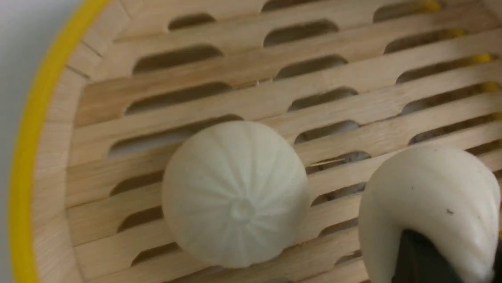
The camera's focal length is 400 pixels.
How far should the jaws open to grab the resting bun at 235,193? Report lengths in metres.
Somewhere near 0.050 metres.
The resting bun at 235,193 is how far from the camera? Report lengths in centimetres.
About 12.5 centimetres from the camera.
